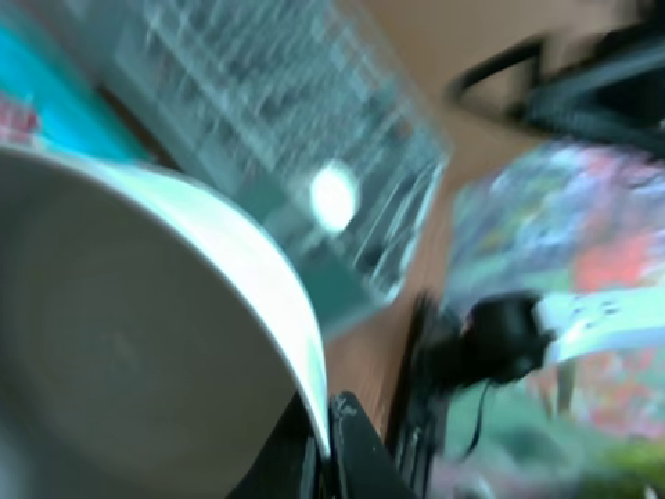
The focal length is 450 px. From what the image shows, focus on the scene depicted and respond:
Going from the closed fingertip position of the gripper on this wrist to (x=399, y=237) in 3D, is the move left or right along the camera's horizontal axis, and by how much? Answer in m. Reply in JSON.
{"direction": "right", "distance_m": 0.080}

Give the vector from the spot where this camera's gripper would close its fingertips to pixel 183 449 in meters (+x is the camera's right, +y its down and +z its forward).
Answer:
(-0.041, 0.025, 0.035)

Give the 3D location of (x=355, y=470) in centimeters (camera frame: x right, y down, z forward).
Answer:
(0.3, 3.0, 6.1)

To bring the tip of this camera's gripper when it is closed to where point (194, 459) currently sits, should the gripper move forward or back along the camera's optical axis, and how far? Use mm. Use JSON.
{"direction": "forward", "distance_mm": 34}

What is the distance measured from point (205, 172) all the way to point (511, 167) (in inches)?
29.83

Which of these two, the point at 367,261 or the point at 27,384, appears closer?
the point at 27,384

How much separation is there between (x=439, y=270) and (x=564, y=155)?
1.296 ft

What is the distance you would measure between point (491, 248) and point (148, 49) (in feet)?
2.857

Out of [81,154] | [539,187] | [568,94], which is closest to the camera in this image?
[568,94]

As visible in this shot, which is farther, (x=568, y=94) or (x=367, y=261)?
(x=367, y=261)

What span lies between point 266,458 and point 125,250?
7.9 cm

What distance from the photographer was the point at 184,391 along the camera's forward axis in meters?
0.129

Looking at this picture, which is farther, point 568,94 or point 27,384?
point 568,94

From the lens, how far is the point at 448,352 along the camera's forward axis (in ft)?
1.686

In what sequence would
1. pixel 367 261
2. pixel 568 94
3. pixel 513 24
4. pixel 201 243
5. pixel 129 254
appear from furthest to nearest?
pixel 513 24 → pixel 367 261 → pixel 568 94 → pixel 129 254 → pixel 201 243

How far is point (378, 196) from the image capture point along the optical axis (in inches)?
25.33

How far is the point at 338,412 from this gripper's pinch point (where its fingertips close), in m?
0.017

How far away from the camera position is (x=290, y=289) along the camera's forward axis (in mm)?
102

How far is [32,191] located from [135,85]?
0.314 metres

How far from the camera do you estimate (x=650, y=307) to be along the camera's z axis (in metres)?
0.457

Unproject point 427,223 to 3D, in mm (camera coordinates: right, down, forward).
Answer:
(176, -48, 841)

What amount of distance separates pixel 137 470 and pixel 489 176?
96.7 centimetres

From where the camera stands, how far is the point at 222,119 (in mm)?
374

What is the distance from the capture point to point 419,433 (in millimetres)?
490

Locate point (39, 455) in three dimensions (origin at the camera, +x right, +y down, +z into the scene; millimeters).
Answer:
(-84, 59, 126)

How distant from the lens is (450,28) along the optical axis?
33.01 inches

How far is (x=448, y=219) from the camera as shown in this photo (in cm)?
94.3
